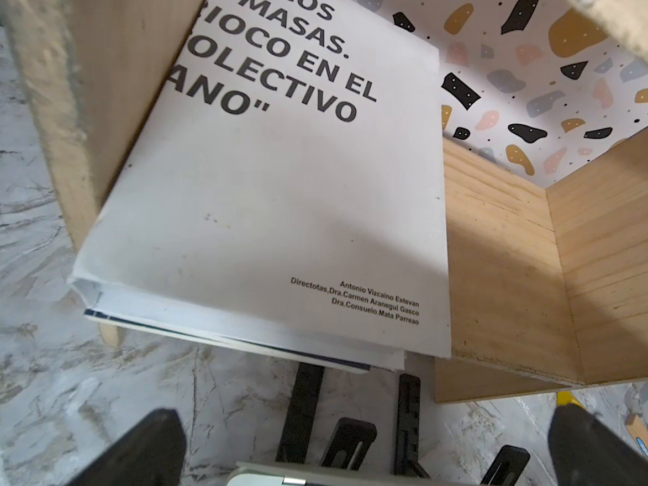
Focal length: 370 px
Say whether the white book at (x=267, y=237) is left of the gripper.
Yep.
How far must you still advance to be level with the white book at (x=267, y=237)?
7.4 centimeters.
